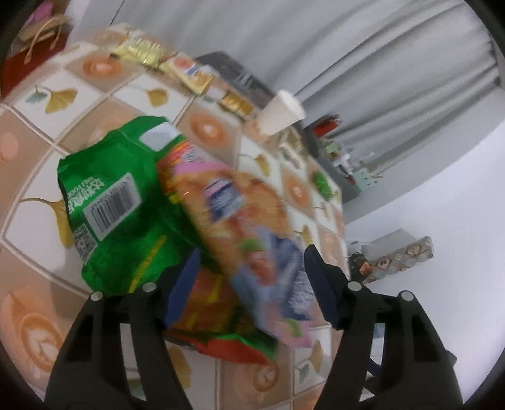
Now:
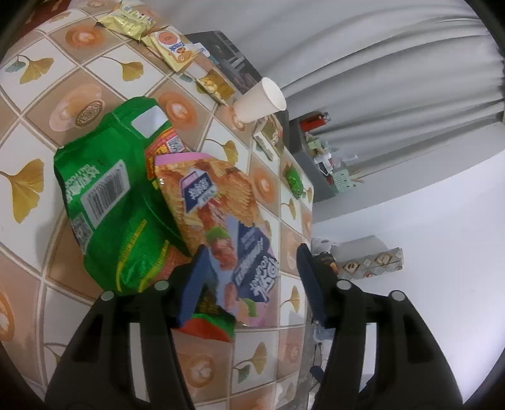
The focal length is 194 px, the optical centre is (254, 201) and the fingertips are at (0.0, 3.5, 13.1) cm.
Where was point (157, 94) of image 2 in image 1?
[187, 117]
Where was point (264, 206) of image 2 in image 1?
[301, 211]
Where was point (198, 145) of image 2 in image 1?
[233, 161]
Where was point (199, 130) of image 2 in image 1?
[231, 147]
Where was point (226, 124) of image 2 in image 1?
[254, 138]
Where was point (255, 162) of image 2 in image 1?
[286, 171]
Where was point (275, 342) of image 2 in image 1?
[328, 340]
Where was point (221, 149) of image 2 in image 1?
[254, 163]
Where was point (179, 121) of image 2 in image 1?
[212, 141]
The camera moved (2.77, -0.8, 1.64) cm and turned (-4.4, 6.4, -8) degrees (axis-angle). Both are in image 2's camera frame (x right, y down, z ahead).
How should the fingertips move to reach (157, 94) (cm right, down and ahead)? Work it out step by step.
In image 1: (187, 117)
Lens distortion: too large to triangulate
Depth by eye ~ 21.0 cm
Right of the camera ~ -13.1 cm
Down from the camera ~ -14.4 cm
From the fingertips = (right, down, depth) - fingertips = (-13.1, -14.4, 21.0) - (0.0, 3.5, 13.1) = (-13.1, -17.9, 7.9) cm
Is that point where the fingertips would close? no
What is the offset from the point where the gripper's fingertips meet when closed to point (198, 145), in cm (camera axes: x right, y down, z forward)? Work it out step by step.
In image 1: (233, 161)
Lens distortion: too large to triangulate
Depth by eye ~ 25.1 cm
Right of the camera ~ -7.7 cm
Down from the camera ~ -7.6 cm
From the fingertips = (right, down, depth) - fingertips = (-7.7, -7.6, 25.1) - (0.0, 3.5, 13.1) = (-7.7, -11.1, 12.0) cm
Is that point where the fingertips would close? no
